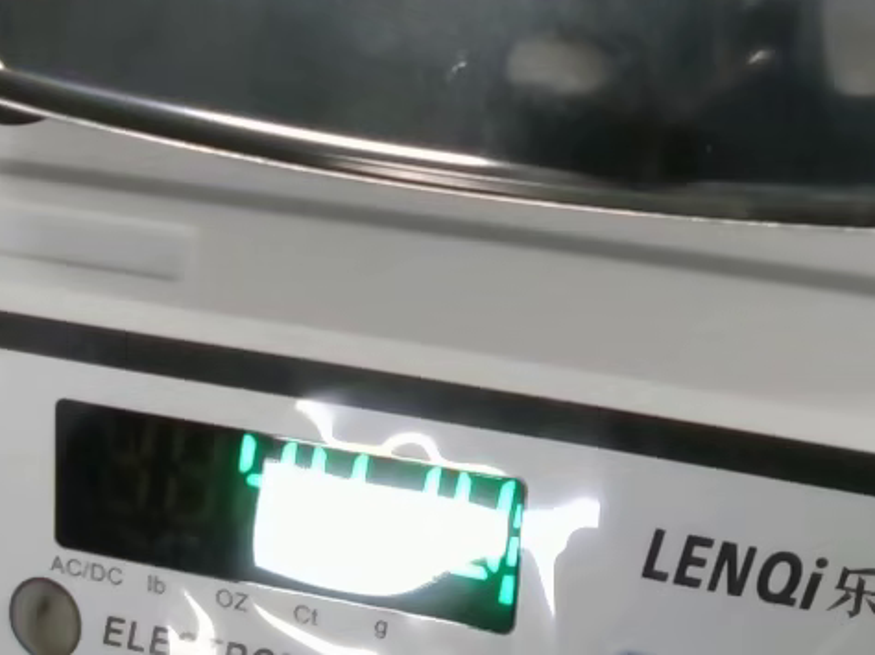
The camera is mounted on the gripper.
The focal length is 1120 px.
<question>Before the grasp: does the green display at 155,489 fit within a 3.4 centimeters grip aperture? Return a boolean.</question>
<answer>true</answer>
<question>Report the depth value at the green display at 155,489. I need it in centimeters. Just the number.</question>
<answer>17.7</answer>
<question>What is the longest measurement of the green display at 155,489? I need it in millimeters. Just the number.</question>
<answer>75</answer>
